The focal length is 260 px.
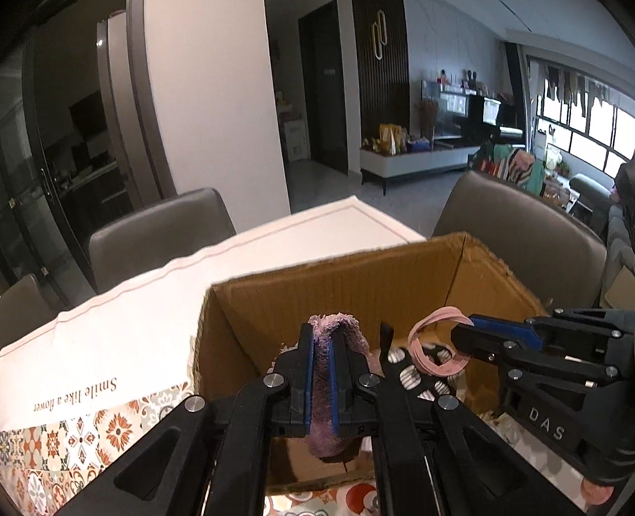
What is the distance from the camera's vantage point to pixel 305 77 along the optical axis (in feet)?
9.022

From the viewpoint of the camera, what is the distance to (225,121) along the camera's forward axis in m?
1.062

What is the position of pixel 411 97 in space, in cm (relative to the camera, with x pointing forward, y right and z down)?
(226.5, 101.8, -175.9)

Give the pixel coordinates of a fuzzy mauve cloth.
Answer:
[323, 383]

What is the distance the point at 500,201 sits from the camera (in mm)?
386

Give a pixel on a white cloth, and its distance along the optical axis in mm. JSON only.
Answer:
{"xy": [156, 316], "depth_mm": 365}

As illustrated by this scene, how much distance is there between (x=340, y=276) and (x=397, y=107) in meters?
2.741

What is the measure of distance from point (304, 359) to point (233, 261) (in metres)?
0.409

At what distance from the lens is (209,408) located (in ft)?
0.206

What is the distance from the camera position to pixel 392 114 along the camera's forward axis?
229.4cm

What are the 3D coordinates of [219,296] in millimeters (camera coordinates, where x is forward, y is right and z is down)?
(191, -78, 30)

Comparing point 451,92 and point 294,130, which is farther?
point 294,130

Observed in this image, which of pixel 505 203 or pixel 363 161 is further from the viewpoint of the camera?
pixel 363 161

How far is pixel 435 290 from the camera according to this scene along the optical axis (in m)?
0.243

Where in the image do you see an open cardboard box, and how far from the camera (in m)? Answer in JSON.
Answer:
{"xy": [323, 283], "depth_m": 0.206}

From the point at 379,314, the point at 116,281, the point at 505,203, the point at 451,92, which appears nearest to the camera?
the point at 379,314

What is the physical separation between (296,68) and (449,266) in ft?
11.782

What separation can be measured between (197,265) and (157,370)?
23.1cm

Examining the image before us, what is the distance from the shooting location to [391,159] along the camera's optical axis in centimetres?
210.7

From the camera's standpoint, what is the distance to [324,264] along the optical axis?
0.200 metres
